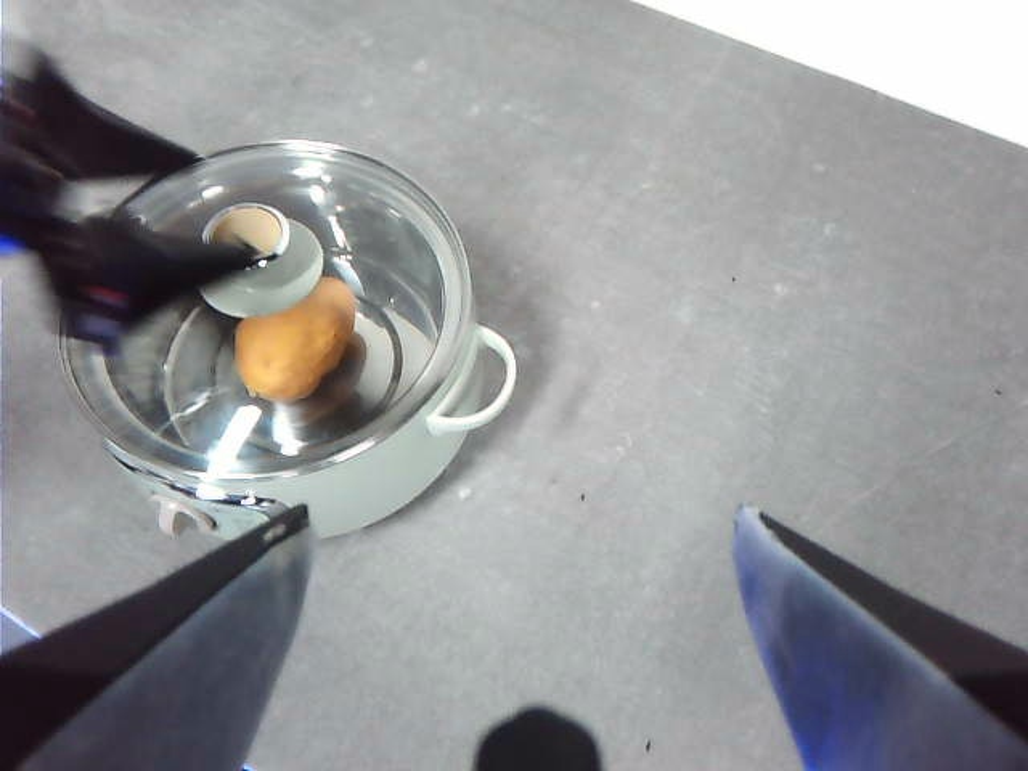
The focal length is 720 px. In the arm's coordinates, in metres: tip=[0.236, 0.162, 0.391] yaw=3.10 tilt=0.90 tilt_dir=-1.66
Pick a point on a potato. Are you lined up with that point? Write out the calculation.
Potato: at (286, 349)
Spot straight below the gripper: (477, 724)
Gap right in the picture ≈ -0.133 m
Gap up in the picture ≈ 0.205 m
Picture right, in the arm's axes = (cos(yaw), sin(yaw)) = (cos(3.10), sin(3.10)) = (-0.999, 0.042)
Picture up, in the arm's axes = (-sin(yaw), cos(yaw)) = (-0.042, -0.999)
Move = gap right · picture right + gap up · picture up = -0.133 · (-0.999, 0.042) + 0.205 · (-0.042, -0.999) = (0.124, -0.210) m
Target = tip + move = (0.236, 0.162) + (0.124, -0.210) = (0.360, -0.048) m
Length of the move = √(0.124² + (-0.210)²) = 0.244 m
Lined up (within 0.02 m)? 0.244 ≥ 0.02, so no
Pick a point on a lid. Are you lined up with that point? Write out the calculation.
Lid: at (169, 400)
Spot straight below the gripper: (477, 724)
Gap right in the picture ≈ -0.218 m
Gap up in the picture ≈ 0.190 m
Picture right, in the arm's axes = (cos(yaw), sin(yaw)) = (cos(3.10), sin(3.10)) = (-0.999, 0.042)
Picture up, in the arm's axes = (-sin(yaw), cos(yaw)) = (-0.042, -0.999)
Move = gap right · picture right + gap up · picture up = -0.218 · (-0.999, 0.042) + 0.190 · (-0.042, -0.999) = (0.210, -0.199) m
Target = tip + move = (0.236, 0.162) + (0.210, -0.199) = (0.446, -0.037) m
Length of the move = √(0.210² + (-0.199)²) = 0.289 m
Lined up (within 0.02 m)? 0.289 ≥ 0.02, so no
